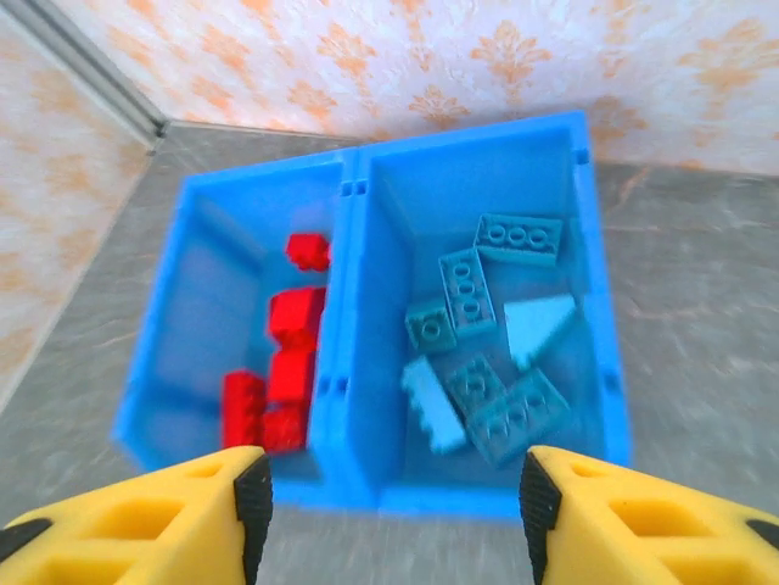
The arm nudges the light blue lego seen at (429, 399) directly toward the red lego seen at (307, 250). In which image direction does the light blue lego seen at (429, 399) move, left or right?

left

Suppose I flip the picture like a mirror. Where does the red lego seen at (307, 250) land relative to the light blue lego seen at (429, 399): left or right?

right

